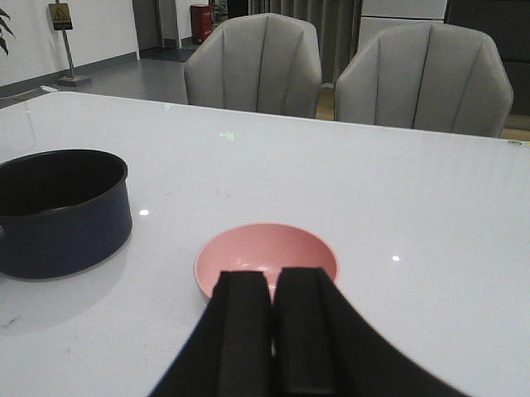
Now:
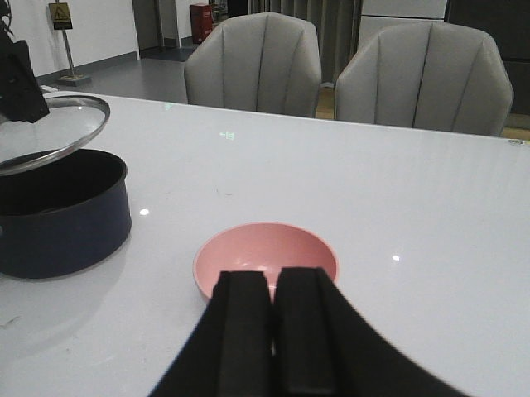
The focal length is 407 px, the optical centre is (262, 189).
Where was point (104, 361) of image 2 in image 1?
[105, 360]
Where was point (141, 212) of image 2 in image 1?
[141, 212]
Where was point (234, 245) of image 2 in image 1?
[235, 245]
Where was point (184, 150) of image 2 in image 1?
[184, 150]
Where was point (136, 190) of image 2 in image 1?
[136, 191]
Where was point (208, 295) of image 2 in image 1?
[208, 295]
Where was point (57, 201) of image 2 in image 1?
[58, 201]
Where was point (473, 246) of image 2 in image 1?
[472, 247]
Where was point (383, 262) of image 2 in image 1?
[382, 263]
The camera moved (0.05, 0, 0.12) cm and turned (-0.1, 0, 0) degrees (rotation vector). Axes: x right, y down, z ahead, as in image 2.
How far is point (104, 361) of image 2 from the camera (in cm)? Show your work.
Match in image 1: (105, 360)
Lens distortion: small
Without the rotation = (105, 360) rotated by (0.1, 0, 0) degrees = (105, 359)
Shift in y = 359 - 361 = -2 px, too small to triangulate
Depth by eye ≈ 35.3 cm
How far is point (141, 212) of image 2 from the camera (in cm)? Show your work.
Match in image 1: (141, 212)
Lens distortion: small
Without the rotation = (141, 212) rotated by (0.1, 0, 0) degrees = (141, 211)
Shift in y = 211 - 212 = -1 px, too small to triangulate
Depth by eye ≈ 56.8 cm
